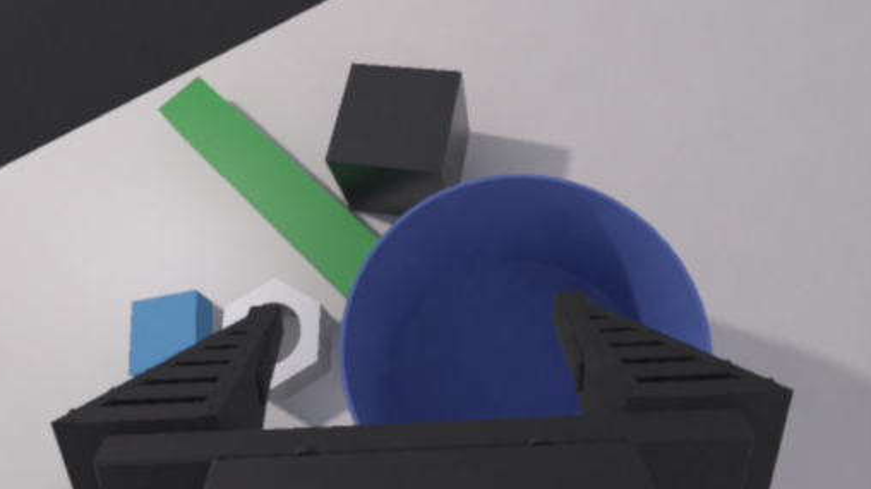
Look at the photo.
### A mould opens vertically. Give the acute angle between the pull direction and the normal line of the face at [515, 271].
Approx. 0°.

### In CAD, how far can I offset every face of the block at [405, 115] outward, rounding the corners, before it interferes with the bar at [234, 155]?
Approx. 0.4 cm.

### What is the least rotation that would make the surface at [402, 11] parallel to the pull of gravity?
Approx. 90°.

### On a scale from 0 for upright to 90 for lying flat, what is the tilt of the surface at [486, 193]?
Approx. 0°.

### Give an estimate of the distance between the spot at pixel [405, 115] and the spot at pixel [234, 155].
Approx. 8.5 cm.

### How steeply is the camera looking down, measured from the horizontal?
Approx. 67°.

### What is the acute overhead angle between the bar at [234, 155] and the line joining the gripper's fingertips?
Approx. 47°.

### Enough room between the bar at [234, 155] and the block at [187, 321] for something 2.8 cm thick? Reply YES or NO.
YES.

